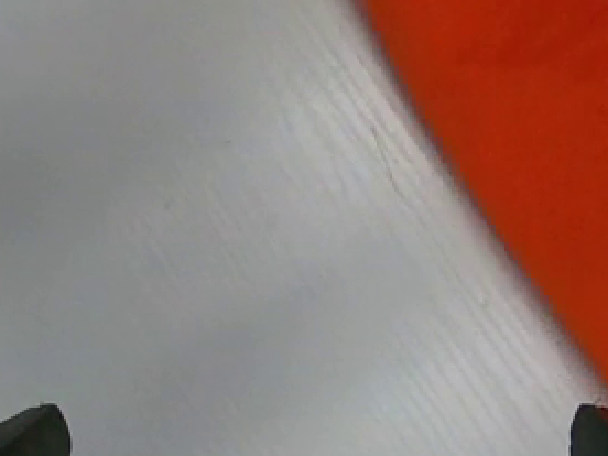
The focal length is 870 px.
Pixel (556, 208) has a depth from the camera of 0.296 metres.
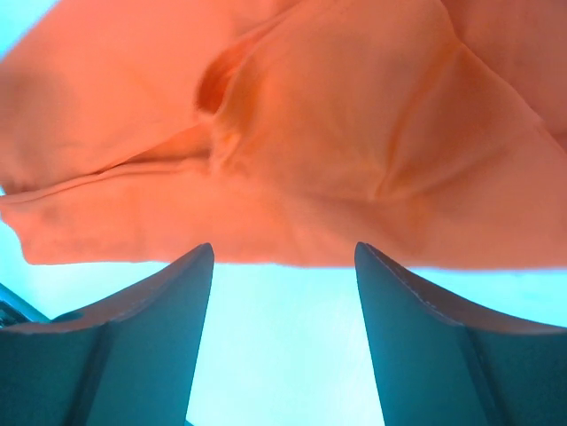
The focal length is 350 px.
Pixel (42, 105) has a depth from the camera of 0.331 metres.
